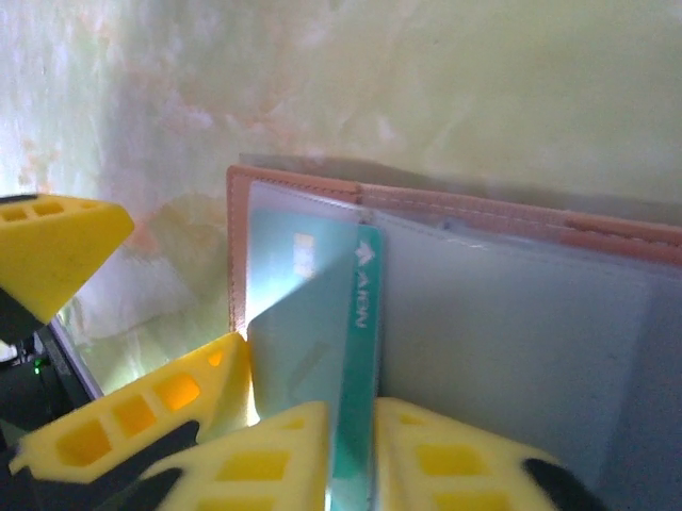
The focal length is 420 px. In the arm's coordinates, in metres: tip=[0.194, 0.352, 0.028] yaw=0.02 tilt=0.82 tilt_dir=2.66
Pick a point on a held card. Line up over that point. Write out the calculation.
Held card: at (360, 319)
Where the gripper would land: (374, 406)
Gap right in the image ≈ -0.004 m
Gap up in the image ≈ 0.020 m
Image right, in the arm's axes = (cos(yaw), sin(yaw)) = (cos(0.02), sin(0.02)) = (1.000, 0.020)
Image up, in the arm's axes = (-sin(yaw), cos(yaw)) = (-0.020, 1.000)
Move = gap right · image right + gap up · image up = -0.004 · (1.000, 0.020) + 0.020 · (-0.020, 1.000) = (-0.004, 0.020) m
Goal = tip + move = (0.194, 0.352) + (-0.004, 0.020) = (0.190, 0.372) m
Length of the move = √((-0.004)² + 0.020²) = 0.02040 m
Lined up to begin with (within 0.02 m)? 0.02040 ≥ 0.02, so no
